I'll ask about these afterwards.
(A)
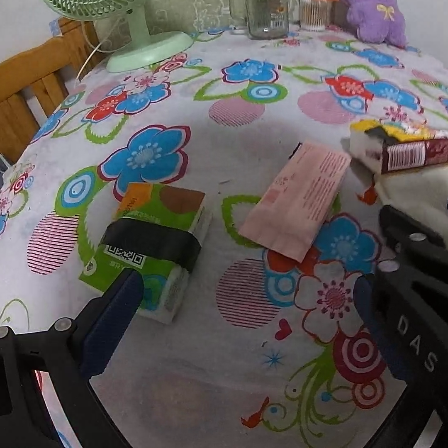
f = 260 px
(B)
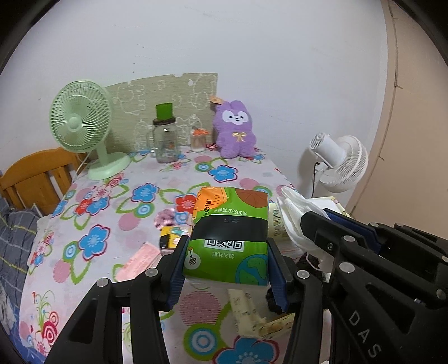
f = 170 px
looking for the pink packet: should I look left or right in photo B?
left
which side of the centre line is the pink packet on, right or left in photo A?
right
